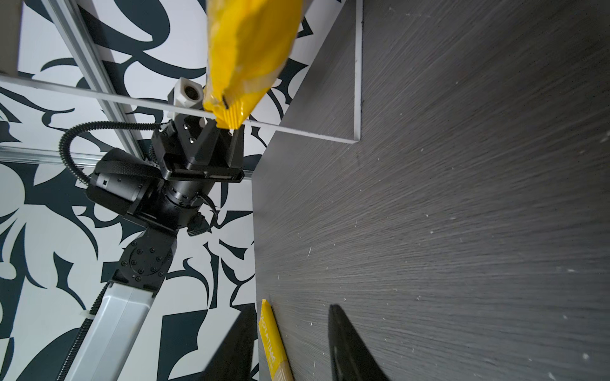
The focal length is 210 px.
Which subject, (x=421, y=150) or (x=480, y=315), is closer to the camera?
(x=480, y=315)

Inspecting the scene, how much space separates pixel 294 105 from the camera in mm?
509

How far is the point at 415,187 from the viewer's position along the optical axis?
0.209 meters

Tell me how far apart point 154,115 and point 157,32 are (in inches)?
9.37

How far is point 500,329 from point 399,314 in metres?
0.085

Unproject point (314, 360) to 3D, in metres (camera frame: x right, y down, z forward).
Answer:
(0.038, 0.269, 0.365)

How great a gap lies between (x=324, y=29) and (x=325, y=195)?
28.6 centimetres

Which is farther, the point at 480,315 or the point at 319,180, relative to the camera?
the point at 319,180

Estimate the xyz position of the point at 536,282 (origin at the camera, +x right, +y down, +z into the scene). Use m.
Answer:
(0.149, 0.051, 0.131)

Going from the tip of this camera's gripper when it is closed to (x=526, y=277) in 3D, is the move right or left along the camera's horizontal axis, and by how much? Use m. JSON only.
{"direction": "right", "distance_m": 0.149}

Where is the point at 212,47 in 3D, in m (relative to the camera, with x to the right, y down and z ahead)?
(-0.034, -0.058, 0.091)

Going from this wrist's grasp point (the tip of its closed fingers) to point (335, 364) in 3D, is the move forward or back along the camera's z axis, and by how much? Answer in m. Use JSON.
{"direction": "back", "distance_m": 0.028}

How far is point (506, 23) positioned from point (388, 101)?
103mm

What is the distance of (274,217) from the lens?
0.605m

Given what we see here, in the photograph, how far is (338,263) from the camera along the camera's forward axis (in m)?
0.316

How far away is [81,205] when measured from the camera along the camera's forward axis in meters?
0.683

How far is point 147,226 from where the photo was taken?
0.905 feet

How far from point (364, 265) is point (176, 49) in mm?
502

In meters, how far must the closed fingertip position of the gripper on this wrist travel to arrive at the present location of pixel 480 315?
0.155

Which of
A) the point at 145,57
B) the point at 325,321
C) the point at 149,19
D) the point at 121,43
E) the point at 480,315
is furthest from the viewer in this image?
the point at 145,57

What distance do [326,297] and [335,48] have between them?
381mm

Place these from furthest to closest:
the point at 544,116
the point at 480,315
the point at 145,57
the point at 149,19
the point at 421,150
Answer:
the point at 145,57
the point at 149,19
the point at 421,150
the point at 480,315
the point at 544,116

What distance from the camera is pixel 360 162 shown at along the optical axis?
28.2 cm

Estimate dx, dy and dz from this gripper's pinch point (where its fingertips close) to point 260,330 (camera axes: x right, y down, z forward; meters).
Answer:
(-0.084, 0.298, 0.486)

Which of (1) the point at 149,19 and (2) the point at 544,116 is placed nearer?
(2) the point at 544,116

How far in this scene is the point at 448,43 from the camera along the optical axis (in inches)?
7.31

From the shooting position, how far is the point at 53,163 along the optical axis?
68.7 centimetres
